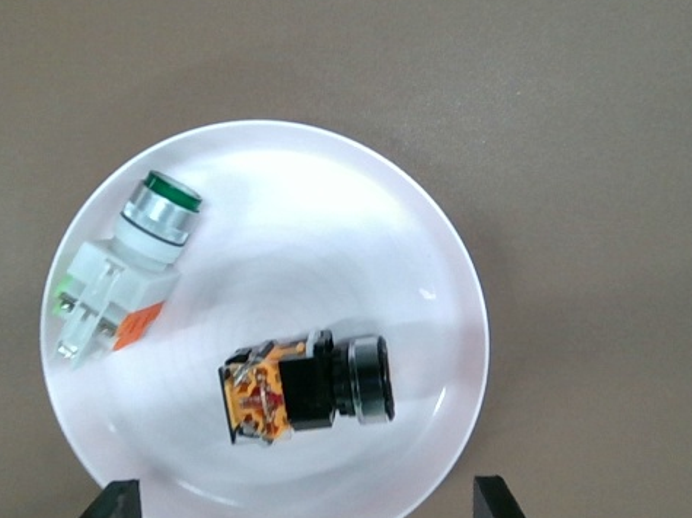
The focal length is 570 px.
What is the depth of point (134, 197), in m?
0.21
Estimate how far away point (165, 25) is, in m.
0.23
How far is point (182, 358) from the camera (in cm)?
24.8
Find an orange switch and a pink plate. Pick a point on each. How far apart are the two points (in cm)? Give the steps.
Orange switch: at (306, 389), depth ≈ 22.0 cm
Pink plate: at (356, 223), depth ≈ 23.5 cm
Gap across the image ≈ 6.9 cm
Depth gap = 23.5 - 22.0 = 1.5 cm
Distance = sqrt(gap across the image^2 + depth gap^2) = sqrt(6.9^2 + 1.5^2) = 7.1 cm
